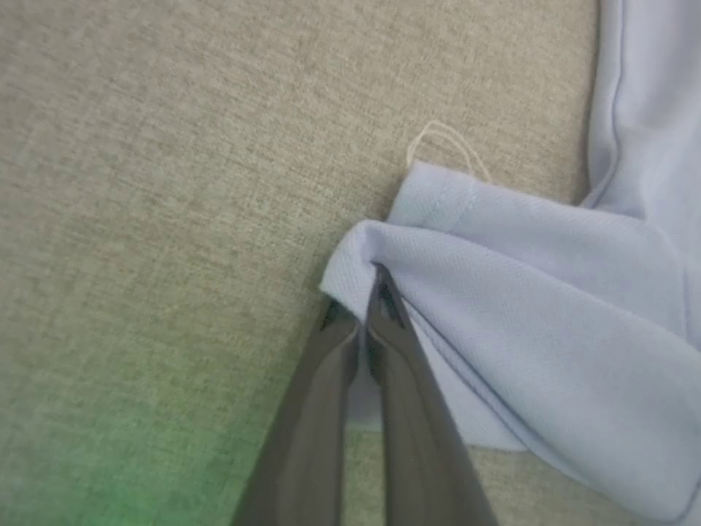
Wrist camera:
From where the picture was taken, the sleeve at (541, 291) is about 11.0 cm away.
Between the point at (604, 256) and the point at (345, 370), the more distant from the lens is the point at (604, 256).
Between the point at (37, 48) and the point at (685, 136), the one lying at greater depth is the point at (685, 136).
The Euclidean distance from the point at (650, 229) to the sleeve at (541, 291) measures 4.9 cm.
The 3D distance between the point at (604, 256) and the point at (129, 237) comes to 14.2 cm.
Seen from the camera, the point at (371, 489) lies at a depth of 9.4 cm.
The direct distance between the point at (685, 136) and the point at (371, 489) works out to 16.7 cm.
